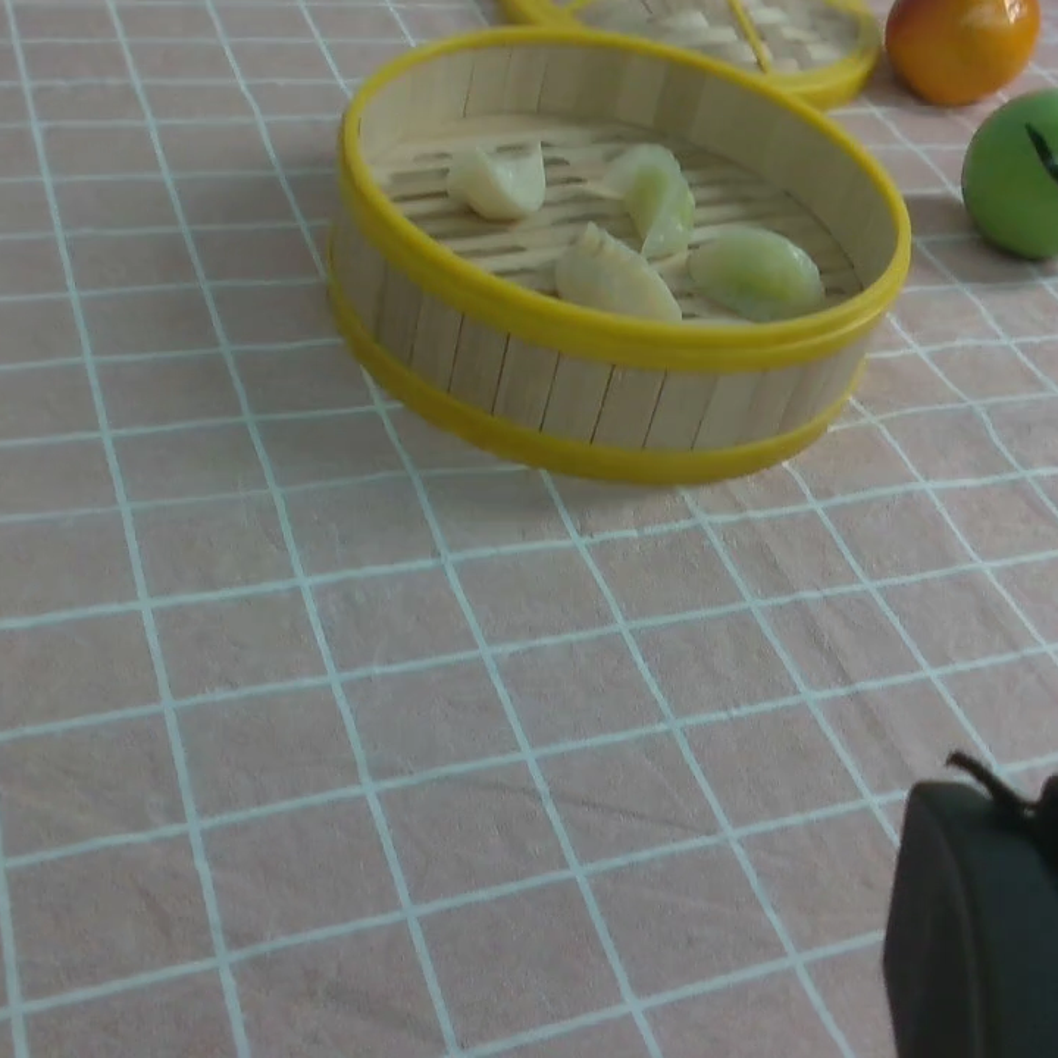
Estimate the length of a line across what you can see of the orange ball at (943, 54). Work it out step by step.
Physical size ≈ 7.9 cm
Edge pixels: (888, 54), (1033, 54)
Size in pixels = 1033 − 888 = 145 px
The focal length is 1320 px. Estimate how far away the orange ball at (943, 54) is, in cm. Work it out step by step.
Distance from the camera = focal length × physical size ÷ size in pixels = 1320 × 7.9 ÷ 145 = 71.9 cm
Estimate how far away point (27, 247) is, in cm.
52.1
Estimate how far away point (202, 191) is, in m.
0.573
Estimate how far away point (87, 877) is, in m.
0.339
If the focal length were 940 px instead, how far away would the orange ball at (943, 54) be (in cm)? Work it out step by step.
Distance from the camera = focal length × physical size ÷ size in pixels = 940 × 7.9 ÷ 145 = 51.2 cm
